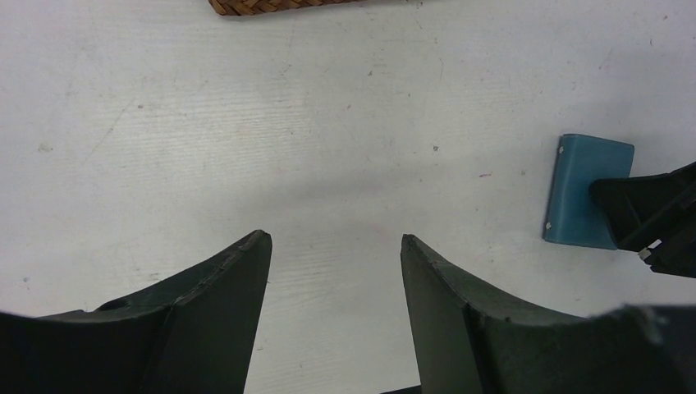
From where the picture was taken, the surface at (680, 185) is about 250 mm away.
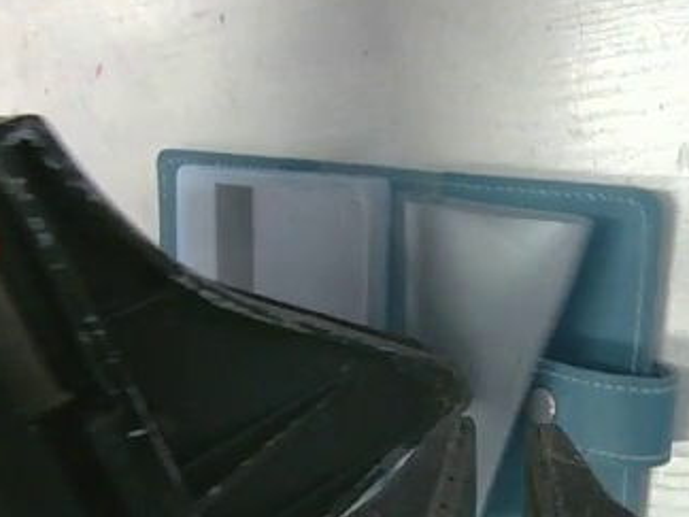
From where the picture was taken, the surface at (430, 481) is about 110 mm away.
